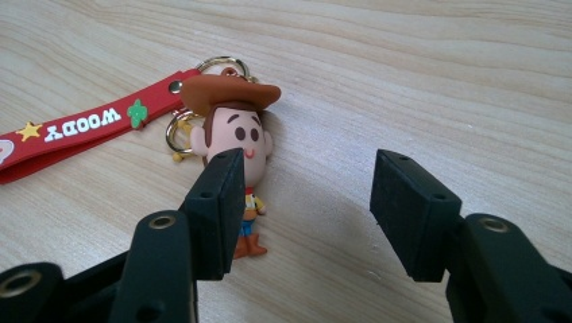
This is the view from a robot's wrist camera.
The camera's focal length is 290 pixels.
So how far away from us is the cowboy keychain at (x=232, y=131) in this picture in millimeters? Roughly 110 millimeters from the viewpoint.
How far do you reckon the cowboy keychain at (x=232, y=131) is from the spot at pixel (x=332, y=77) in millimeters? Approximately 64 millimeters.
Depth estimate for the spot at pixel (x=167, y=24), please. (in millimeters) Looks like 166 millimeters.
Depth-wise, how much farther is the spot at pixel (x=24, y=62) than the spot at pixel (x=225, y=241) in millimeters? Around 89 millimeters deeper.
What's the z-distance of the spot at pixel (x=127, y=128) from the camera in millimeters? Maybe 139 millimeters.
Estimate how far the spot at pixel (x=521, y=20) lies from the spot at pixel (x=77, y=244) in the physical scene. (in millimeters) It comes to 240 millimeters.
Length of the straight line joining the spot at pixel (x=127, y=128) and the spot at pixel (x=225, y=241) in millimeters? My estimate is 96 millimeters.
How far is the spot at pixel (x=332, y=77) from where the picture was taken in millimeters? 146 millimeters.
